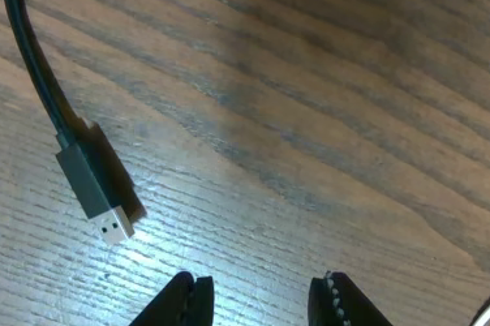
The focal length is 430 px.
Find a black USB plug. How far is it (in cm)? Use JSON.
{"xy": [95, 172], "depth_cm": 15.3}
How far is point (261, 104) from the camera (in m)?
0.161
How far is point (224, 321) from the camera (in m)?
0.174
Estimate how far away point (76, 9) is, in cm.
15.4
